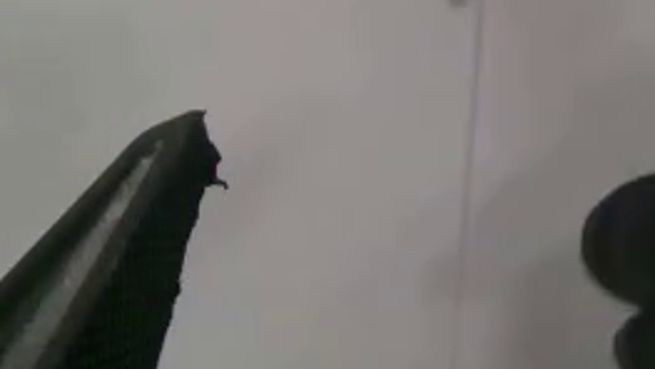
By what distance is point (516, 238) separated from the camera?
55.0cm

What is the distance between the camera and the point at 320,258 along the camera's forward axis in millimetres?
439

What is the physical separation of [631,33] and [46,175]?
0.37 metres

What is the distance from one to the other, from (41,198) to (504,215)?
11.80 inches

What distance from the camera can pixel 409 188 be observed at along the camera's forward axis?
0.45 metres

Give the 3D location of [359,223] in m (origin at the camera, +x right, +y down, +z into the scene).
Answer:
(0.018, 0.021, 0.443)

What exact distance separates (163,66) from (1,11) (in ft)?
0.21

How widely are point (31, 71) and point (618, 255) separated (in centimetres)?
24.6

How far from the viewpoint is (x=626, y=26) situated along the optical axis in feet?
1.65

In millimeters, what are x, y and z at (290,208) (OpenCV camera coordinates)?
(-17, 11, 405)

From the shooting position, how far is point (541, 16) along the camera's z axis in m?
0.45

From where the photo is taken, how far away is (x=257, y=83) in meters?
0.35

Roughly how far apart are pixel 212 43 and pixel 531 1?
19.4 centimetres

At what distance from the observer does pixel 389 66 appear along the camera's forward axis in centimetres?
39.5

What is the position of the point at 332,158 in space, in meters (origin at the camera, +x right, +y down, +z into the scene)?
(0.003, -0.013, 0.404)

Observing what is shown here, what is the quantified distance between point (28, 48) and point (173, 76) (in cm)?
5.6

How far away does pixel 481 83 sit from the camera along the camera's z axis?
0.44 meters

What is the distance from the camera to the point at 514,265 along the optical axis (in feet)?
1.85

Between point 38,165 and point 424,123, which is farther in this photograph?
point 424,123
